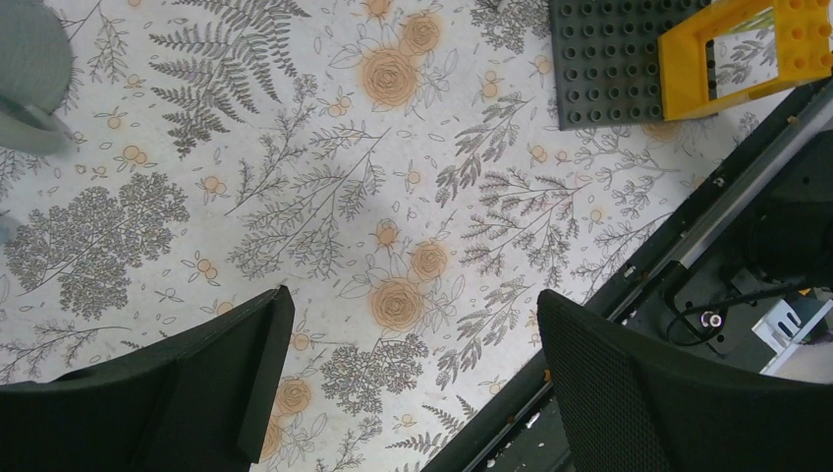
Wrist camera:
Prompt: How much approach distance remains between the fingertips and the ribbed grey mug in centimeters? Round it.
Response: 18

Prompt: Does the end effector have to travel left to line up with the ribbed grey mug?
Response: Yes.

